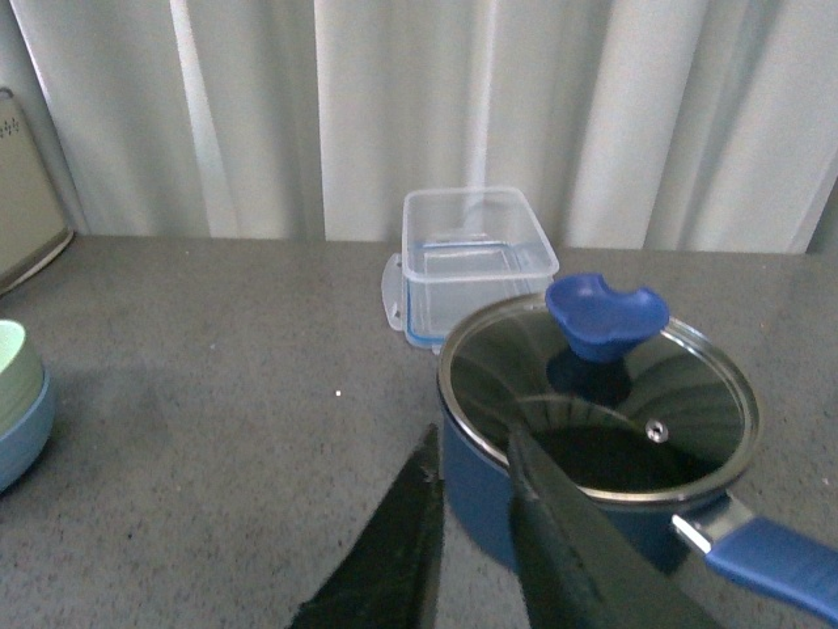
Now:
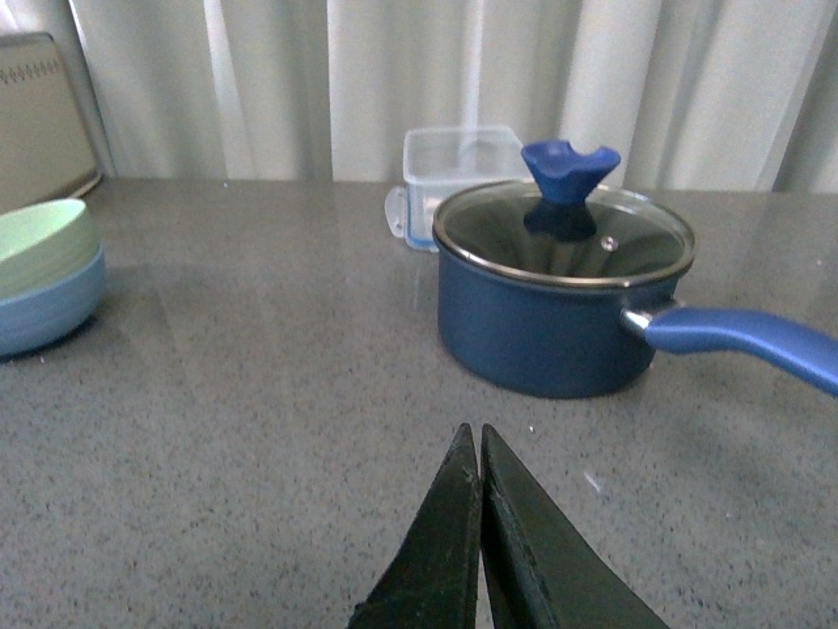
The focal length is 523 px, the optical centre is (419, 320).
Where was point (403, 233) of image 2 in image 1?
[402, 326]
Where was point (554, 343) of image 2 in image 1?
hidden
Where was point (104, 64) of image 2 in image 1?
[70, 119]
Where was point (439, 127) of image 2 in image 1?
[441, 188]
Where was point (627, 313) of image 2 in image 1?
[677, 520]
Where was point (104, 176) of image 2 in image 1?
[75, 233]
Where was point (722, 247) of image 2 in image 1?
[760, 337]
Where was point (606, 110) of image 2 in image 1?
[628, 171]
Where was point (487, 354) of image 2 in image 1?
[503, 541]
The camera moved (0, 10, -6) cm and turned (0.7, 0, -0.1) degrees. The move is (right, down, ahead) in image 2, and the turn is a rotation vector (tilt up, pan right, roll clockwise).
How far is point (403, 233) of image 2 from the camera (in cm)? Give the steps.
Same point in image 1: (402, 326)
Lens distortion: small
Corrected for the turn = (402, 326) rotated by (-0.7, 0, 0.1) degrees = (402, 332)
Parallax in y = 332 - 233 = 99 px
Pixels from centre = 332 - 320 = 12 px
Depth = (focal length × move down - pixels from centre × move ahead) / parallax = (523 × 10 - 12 × (-6)) / 99 = (5230 - (-72)) / 99 = 5302 / 99 = 53.6 cm
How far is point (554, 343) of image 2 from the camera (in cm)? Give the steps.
Same point in image 1: hidden, so can't triangulate
Estimated depth ≈ 30.8 cm
